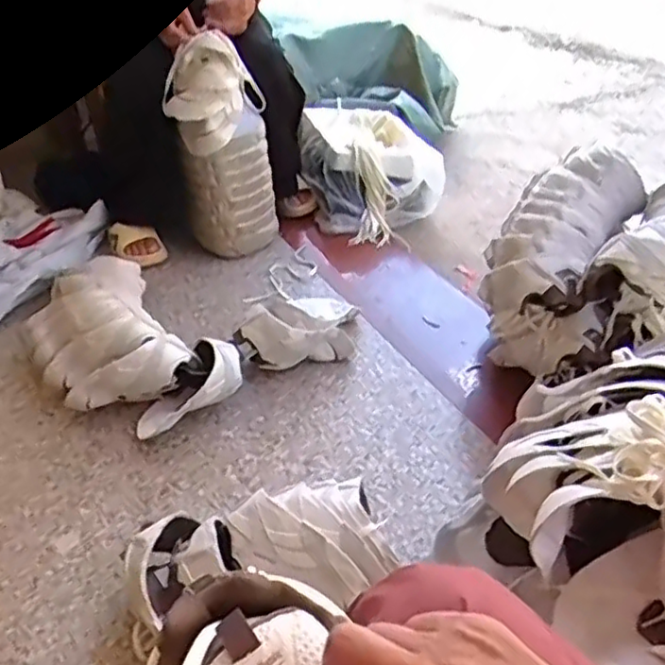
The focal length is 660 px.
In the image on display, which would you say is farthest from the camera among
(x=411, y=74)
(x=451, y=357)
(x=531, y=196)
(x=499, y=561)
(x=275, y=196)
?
(x=411, y=74)

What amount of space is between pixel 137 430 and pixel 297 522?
431mm

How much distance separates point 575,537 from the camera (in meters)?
0.687

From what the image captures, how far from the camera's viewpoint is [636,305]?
0.947 meters

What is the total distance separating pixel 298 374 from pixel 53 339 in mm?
437

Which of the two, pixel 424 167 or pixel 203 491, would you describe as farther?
pixel 424 167

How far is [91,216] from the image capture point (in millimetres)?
1536

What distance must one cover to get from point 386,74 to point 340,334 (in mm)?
1209

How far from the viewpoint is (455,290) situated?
143.3 cm

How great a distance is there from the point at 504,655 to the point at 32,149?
173.3 cm

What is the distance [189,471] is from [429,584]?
69.2cm

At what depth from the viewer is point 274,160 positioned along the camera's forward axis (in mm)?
1504

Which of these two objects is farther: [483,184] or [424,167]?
[483,184]

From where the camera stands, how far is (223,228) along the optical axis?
1468 mm

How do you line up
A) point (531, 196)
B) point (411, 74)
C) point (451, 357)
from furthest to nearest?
point (411, 74)
point (451, 357)
point (531, 196)

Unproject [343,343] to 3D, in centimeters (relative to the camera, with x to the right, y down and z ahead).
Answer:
(2.0, 2.0, 121.9)

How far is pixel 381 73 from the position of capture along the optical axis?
2085 millimetres

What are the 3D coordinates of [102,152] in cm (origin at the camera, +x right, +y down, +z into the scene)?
(-58.3, -45.6, 167.7)

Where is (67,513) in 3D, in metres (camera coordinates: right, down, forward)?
(-0.391, 0.267, 0.975)

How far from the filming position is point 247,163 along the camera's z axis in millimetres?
1408

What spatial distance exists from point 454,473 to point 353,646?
76.4cm

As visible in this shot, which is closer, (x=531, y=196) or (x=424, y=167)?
(x=531, y=196)

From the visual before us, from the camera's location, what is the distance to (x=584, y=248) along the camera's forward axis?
3.390 ft
